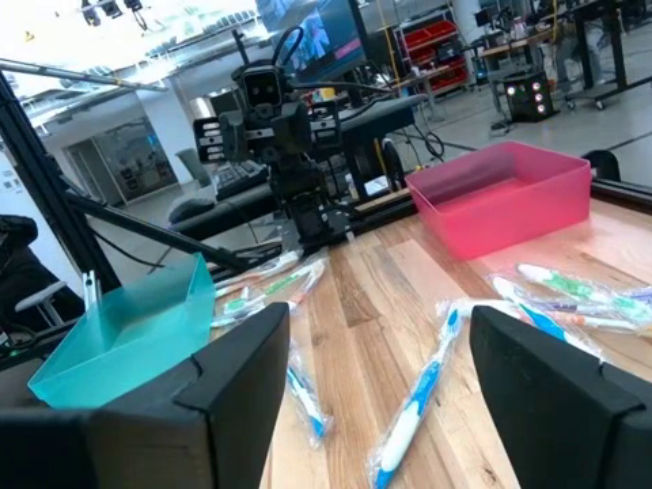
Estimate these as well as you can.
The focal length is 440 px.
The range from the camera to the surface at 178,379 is 7 centimeters.
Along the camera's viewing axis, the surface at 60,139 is 437 centimeters out.
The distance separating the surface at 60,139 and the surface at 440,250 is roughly 480 centimeters.
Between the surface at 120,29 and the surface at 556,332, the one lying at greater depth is the surface at 120,29.
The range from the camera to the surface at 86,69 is 423 centimeters.
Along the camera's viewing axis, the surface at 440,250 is 58 centimeters out.
